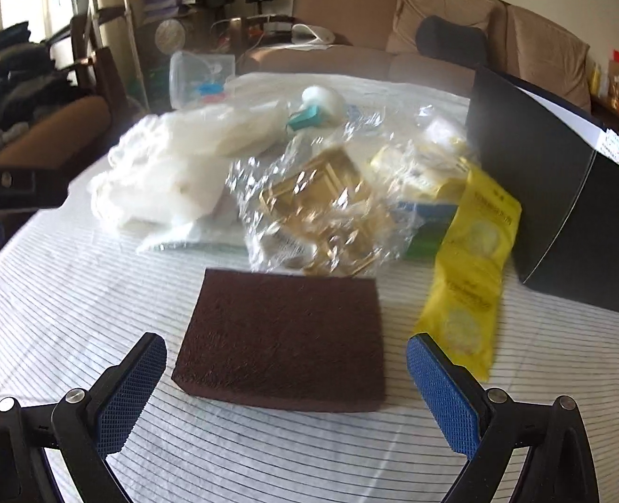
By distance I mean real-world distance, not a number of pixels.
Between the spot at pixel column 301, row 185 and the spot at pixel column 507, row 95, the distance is 257 millimeters.
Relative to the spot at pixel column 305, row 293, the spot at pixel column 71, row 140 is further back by 425 millimeters.
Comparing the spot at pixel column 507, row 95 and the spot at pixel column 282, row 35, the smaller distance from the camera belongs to the spot at pixel column 507, row 95.
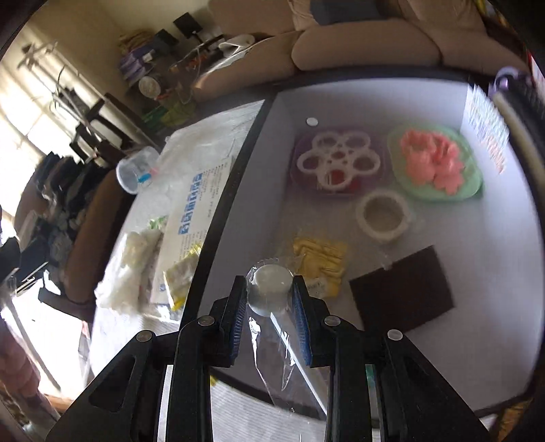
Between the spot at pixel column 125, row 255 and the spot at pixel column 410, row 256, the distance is 439 millimeters.
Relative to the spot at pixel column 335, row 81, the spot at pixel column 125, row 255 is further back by 124 millimeters.
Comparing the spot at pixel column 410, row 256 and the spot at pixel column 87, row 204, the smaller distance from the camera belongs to the spot at pixel column 410, row 256.
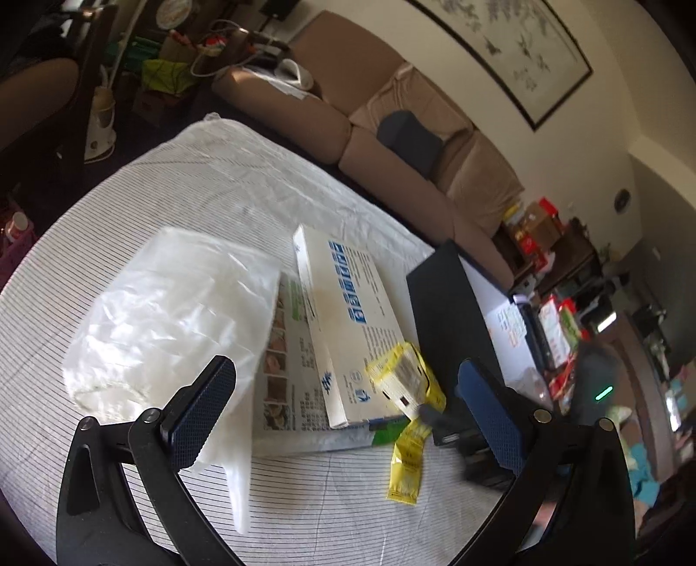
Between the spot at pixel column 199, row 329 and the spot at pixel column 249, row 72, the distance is 1064 millimeters.
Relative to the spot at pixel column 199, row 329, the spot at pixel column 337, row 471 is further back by 65 millimeters.
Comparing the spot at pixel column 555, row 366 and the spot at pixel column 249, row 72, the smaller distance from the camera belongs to the spot at pixel column 555, row 366.
